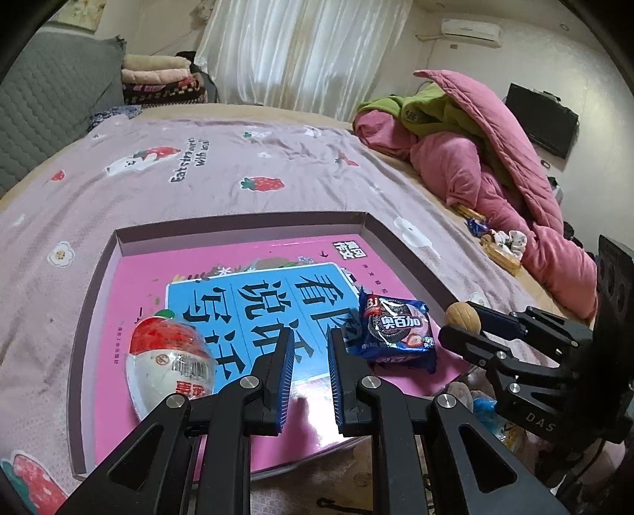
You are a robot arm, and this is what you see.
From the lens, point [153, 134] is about 49.5 cm away.
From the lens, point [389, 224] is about 36.5 cm away.
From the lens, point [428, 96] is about 67.9 cm away.
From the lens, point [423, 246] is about 33.2 cm away.
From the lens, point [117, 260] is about 18.8 cm away.
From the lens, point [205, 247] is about 23.6 cm away.
